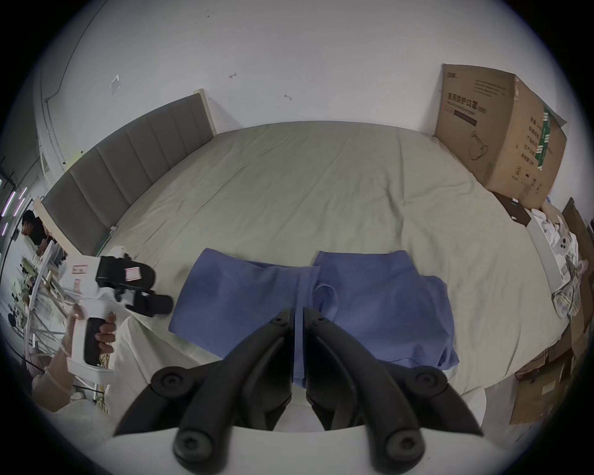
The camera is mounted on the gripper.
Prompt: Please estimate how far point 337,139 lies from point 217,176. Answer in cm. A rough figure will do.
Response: 50 cm.

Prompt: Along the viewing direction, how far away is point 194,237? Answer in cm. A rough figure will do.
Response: 36 cm.

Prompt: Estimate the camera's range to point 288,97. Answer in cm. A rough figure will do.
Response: 84 cm.

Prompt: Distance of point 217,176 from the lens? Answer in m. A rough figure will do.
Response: 0.54 m.

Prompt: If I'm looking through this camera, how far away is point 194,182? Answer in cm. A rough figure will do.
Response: 55 cm.

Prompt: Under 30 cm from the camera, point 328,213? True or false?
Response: False.

